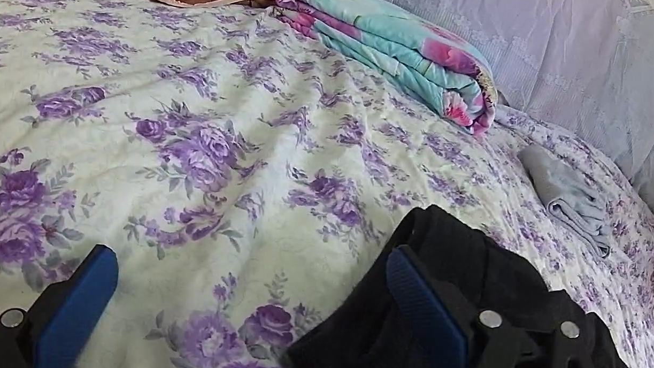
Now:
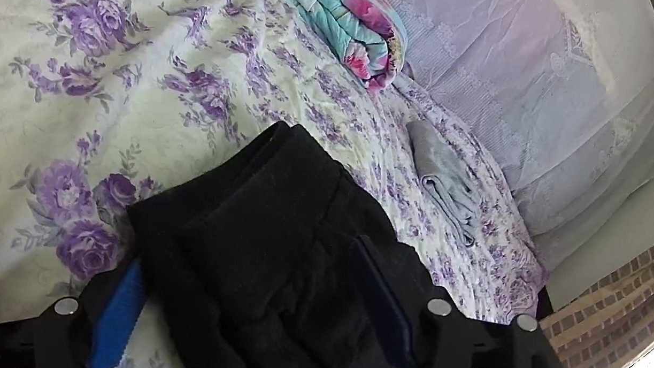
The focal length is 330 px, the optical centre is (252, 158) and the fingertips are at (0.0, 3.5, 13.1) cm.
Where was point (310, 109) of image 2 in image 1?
[432, 179]
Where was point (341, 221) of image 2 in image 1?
[498, 296]
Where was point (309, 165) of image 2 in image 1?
[456, 247]
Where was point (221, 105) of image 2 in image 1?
[353, 208]
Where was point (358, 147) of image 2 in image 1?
[485, 202]
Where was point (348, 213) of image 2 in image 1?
[502, 283]
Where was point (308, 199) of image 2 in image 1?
[459, 284]
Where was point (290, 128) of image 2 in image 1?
[426, 211]
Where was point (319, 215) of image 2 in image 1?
[476, 298]
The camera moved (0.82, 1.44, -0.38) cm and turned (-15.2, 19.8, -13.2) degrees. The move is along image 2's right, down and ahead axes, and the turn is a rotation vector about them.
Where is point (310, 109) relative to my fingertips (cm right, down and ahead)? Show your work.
In image 1: (432, 179)
Lens distortion: too large to triangulate
Depth by eye ≈ 31.1 cm
Right of the camera ≈ 5.6 cm
Down from the camera ≈ -4.7 cm
Offset = (right, down, depth) - fingertips = (5.6, -4.7, 31.1) - (0.0, 3.5, 13.1) = (5.6, -8.2, 18.0) cm
Would the fingertips close on that exact spot? no
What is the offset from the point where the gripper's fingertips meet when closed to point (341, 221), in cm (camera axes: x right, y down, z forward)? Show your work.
In image 1: (498, 296)
Lens distortion: too large to triangulate
Depth by eye ≈ 15.9 cm
Right of the camera ≈ 4.5 cm
Down from the camera ≈ 3.2 cm
Offset = (right, down, depth) - fingertips = (4.5, 3.2, 15.9) - (0.0, 3.5, 13.1) = (4.5, -0.3, 2.8) cm
Would the fingertips close on that exact spot? no
